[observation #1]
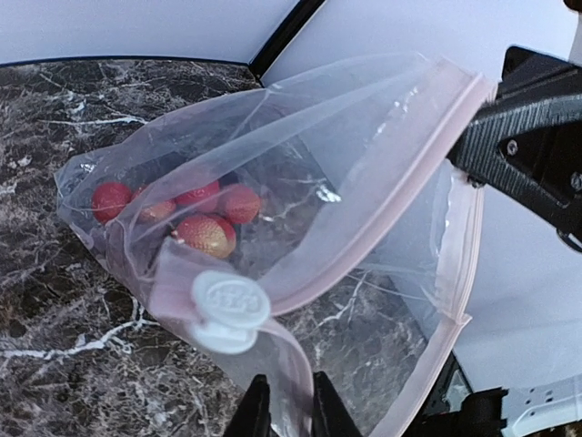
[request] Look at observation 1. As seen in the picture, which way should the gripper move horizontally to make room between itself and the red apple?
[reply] right
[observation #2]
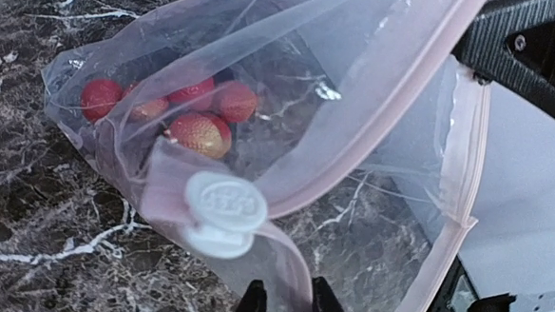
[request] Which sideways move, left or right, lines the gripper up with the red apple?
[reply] left
